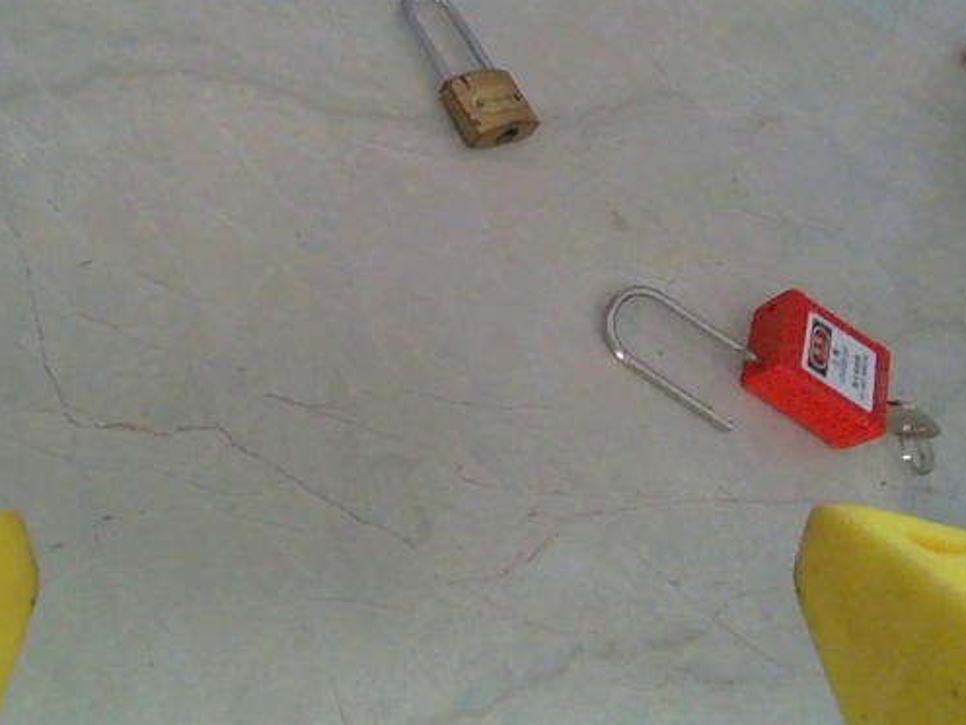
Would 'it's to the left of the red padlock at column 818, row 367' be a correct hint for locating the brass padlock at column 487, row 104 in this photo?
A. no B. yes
B.
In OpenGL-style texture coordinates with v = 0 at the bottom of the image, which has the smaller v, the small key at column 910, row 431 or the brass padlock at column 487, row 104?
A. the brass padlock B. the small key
B.
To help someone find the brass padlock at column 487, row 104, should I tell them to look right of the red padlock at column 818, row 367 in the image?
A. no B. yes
A.
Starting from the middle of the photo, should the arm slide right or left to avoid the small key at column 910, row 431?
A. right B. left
B.
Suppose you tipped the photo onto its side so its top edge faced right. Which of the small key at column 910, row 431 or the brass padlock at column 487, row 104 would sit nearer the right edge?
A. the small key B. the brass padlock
B.
